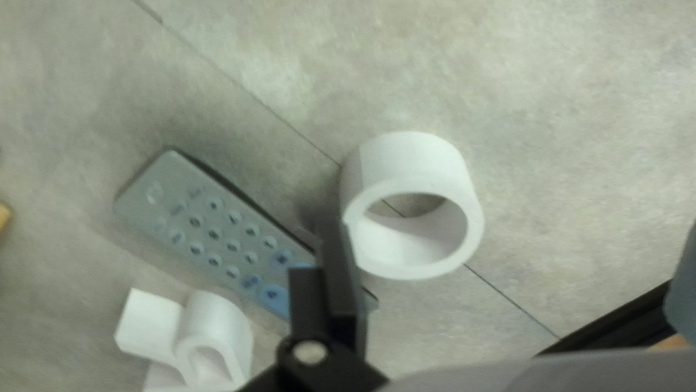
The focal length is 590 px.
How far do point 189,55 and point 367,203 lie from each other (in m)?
0.10

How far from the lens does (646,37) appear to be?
0.28 metres

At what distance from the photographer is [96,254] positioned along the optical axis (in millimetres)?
334

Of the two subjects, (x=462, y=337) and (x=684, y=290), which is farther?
(x=462, y=337)

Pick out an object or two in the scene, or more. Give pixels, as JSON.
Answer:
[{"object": "white ring", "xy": [433, 156]}]

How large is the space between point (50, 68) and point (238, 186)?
0.345 ft

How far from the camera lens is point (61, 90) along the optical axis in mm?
277

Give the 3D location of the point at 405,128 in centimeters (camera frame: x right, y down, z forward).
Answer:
(2.7, -3.2, 29.6)

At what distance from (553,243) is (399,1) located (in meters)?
0.16

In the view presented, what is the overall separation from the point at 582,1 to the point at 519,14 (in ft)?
0.08

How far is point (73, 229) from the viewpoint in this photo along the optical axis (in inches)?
12.75

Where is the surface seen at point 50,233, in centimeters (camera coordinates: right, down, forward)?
(-16.9, 2.1, 32.5)

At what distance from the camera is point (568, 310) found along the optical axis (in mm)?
369

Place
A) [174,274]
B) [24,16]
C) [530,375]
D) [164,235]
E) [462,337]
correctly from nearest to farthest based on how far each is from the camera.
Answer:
[530,375] < [24,16] < [164,235] < [174,274] < [462,337]

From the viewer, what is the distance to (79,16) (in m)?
0.26

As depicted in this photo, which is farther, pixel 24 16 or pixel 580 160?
pixel 580 160

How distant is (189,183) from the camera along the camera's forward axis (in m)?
0.28

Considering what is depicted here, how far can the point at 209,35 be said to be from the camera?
0.873 feet
